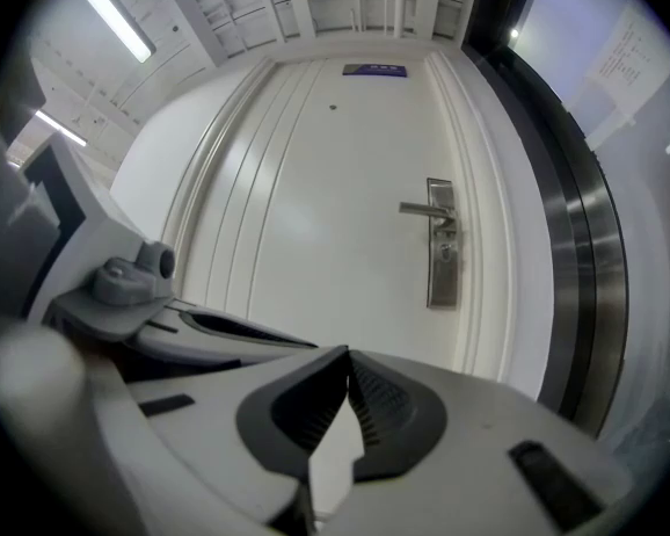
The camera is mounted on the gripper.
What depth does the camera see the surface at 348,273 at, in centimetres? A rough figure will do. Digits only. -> 41
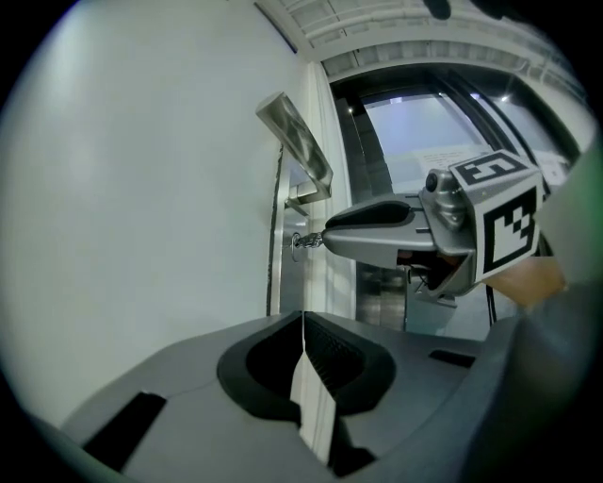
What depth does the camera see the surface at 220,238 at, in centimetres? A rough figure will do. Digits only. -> 10
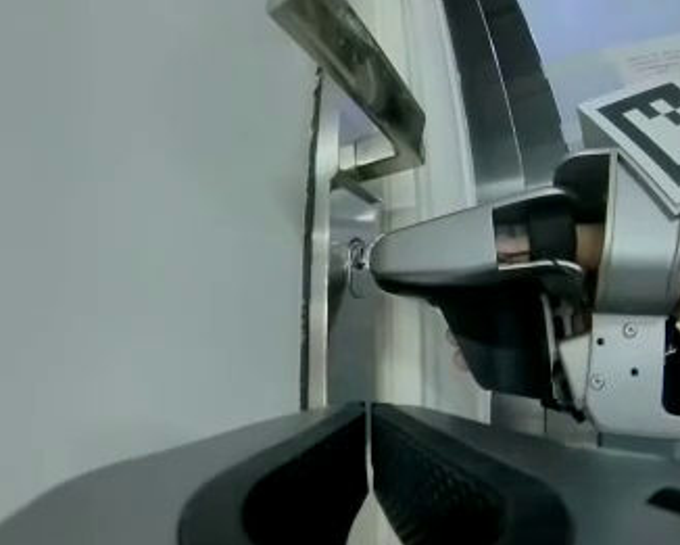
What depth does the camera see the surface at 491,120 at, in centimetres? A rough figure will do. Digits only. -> 55
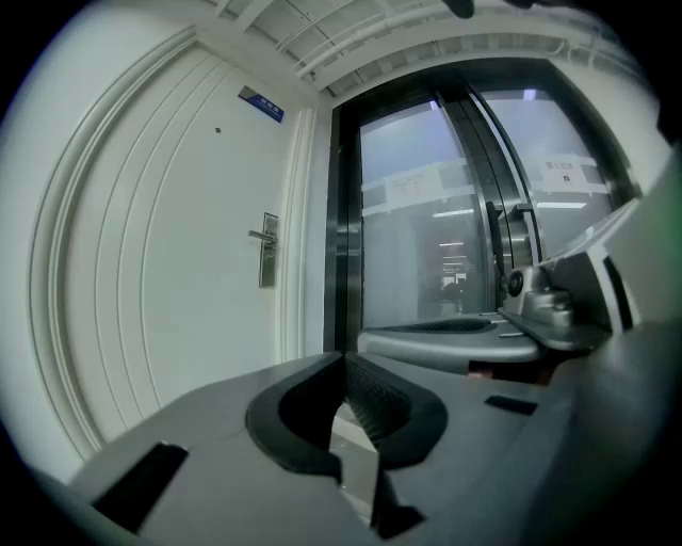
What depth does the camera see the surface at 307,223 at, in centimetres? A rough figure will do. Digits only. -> 82
